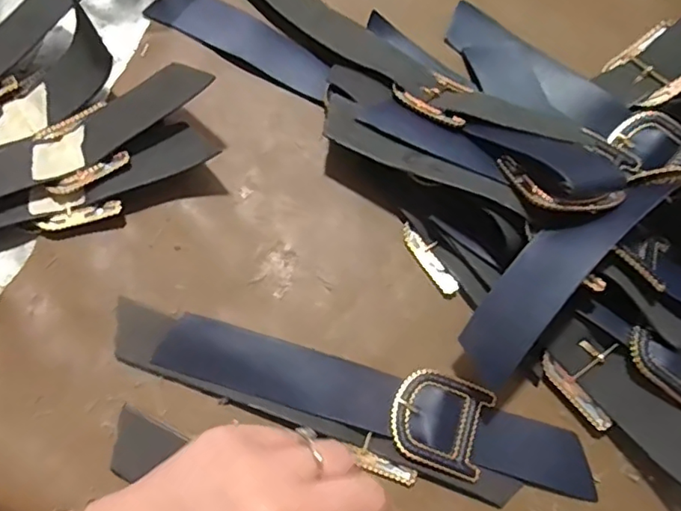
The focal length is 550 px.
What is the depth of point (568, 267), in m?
0.246
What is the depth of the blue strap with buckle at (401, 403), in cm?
28.4
